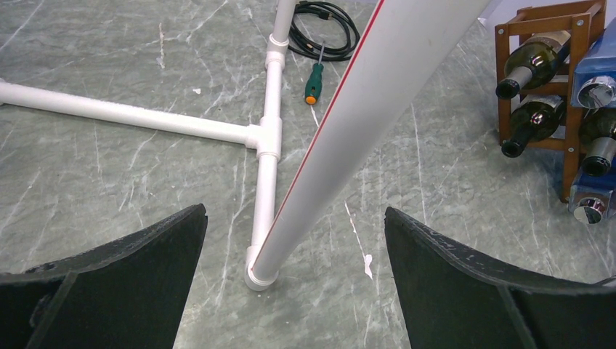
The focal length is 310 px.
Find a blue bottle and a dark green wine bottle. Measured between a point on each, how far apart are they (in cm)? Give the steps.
Blue bottle: at (593, 94), depth ≈ 41.0 cm
Dark green wine bottle: at (537, 115), depth ≈ 53.6 cm
Gap in the image plane ≈ 2.0 cm
Depth gap = 53.6 - 41.0 = 12.6 cm
Distance = √(gap in the image plane² + depth gap²) = √(2.0² + 12.6²) = 12.8 cm
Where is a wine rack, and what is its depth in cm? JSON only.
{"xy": [578, 17], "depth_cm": 45.2}
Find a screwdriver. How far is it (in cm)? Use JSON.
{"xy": [315, 83], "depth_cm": 52.8}
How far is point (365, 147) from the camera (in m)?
0.12
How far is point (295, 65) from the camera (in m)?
0.57
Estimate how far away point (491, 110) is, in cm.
67.6
